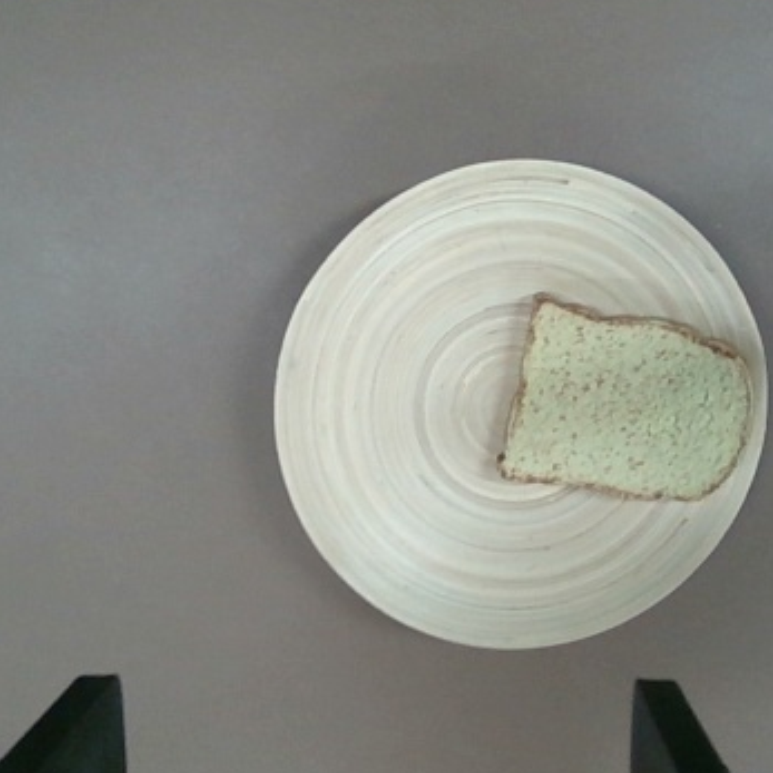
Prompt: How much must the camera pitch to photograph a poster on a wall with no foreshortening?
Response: 81°

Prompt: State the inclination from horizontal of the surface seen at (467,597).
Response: 10°

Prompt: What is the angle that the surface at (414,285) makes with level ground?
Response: 16°

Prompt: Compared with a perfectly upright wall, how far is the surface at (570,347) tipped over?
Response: 79°

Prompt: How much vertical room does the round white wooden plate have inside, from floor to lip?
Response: 2.8 centimeters

